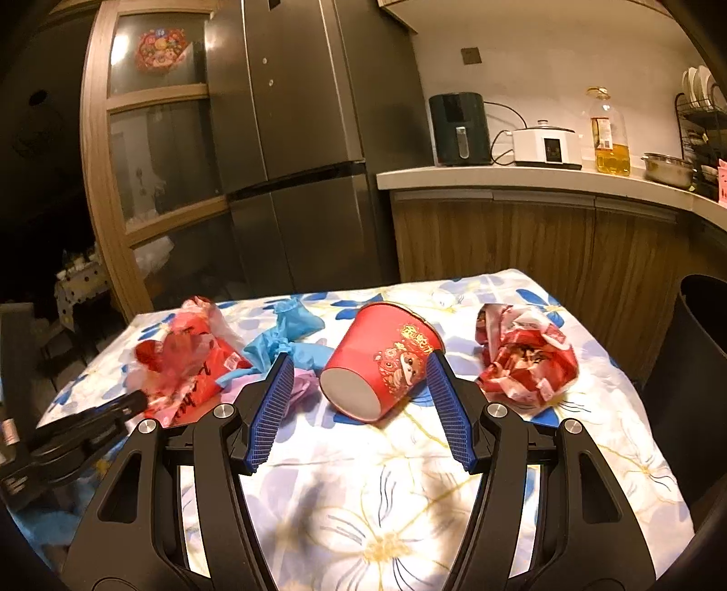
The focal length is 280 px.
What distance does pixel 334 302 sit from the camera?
39.0 cm

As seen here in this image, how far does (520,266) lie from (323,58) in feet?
2.669

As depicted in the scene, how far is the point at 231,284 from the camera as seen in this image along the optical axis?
51.37 inches

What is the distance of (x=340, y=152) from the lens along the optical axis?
0.697m

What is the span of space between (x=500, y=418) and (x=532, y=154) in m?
0.962

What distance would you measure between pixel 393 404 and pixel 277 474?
9.6 cm

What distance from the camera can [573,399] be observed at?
6.42 inches

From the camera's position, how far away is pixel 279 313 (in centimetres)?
26.4

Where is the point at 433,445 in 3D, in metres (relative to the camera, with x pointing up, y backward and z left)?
(-0.104, -0.158, -0.049)

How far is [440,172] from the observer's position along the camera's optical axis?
0.691 metres

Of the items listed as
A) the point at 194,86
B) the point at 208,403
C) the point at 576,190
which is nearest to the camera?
the point at 208,403

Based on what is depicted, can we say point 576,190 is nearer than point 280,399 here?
No

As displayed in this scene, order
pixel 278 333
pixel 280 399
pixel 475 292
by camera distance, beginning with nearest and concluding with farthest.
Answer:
pixel 280 399 → pixel 278 333 → pixel 475 292

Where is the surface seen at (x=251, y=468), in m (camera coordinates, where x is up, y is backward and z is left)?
(-0.051, -0.062, 0.031)

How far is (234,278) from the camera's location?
51.47 inches

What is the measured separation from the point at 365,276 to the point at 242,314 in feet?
1.632

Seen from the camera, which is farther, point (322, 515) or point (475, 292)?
point (475, 292)

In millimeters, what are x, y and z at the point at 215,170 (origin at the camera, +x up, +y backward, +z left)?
(582, -1133, 708)

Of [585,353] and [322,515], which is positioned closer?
[322,515]

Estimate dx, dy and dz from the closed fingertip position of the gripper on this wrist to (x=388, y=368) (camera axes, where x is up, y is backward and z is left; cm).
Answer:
(-1.6, -4.7, -1.7)

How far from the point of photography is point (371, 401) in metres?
0.170

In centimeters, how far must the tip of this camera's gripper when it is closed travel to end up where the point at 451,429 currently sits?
5.7

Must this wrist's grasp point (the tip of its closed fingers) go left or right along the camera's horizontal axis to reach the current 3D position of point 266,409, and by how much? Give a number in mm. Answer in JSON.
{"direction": "left", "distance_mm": 33}

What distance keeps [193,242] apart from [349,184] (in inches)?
32.66

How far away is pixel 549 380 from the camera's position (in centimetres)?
16.0

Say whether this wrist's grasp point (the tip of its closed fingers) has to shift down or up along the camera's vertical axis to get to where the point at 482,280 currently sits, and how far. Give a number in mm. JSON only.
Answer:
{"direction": "up", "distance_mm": 50}

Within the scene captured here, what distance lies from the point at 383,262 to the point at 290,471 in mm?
765
